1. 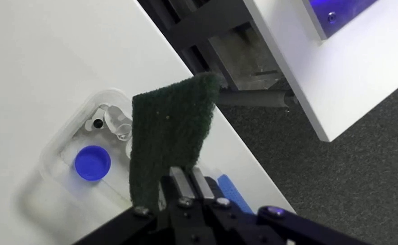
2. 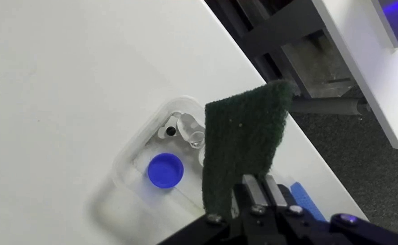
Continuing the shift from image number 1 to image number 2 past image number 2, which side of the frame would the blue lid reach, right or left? Right
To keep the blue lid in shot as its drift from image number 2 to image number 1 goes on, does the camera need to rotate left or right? Left
